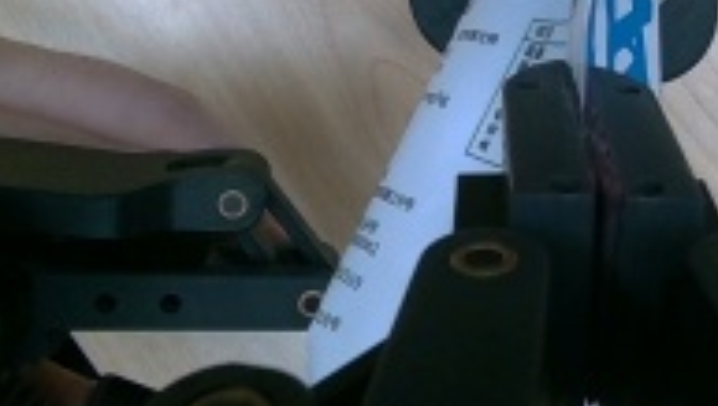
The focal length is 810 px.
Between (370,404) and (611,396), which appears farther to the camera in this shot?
(611,396)

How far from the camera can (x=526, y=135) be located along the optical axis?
0.090 m

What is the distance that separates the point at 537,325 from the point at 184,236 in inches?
3.80

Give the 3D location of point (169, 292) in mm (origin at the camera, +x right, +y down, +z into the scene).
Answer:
(-30, 14, 144)

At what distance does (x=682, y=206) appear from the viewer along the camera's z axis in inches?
2.96

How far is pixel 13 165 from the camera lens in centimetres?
14.2

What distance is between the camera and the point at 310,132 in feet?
0.913

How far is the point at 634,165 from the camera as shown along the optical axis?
3.24 inches

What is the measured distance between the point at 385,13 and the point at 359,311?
0.166m

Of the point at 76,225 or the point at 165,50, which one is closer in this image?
the point at 76,225

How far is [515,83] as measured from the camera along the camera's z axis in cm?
10.9

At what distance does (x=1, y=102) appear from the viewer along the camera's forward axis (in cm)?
18.4

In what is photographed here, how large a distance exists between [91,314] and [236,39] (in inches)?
5.92

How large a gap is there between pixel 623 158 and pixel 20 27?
25.6 cm

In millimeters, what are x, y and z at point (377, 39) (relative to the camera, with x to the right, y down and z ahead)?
(7, -55, 269)

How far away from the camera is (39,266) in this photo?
146 mm

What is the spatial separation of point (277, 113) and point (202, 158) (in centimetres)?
13.9

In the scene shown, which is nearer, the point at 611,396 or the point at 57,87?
the point at 611,396

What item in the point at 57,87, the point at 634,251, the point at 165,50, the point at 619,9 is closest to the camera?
the point at 634,251

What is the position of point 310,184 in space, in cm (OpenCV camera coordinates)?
(-1.5, -0.7, 28.1)

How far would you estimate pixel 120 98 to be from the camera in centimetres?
18.2

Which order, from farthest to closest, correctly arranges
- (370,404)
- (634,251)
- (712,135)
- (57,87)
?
(712,135) > (57,87) > (634,251) > (370,404)
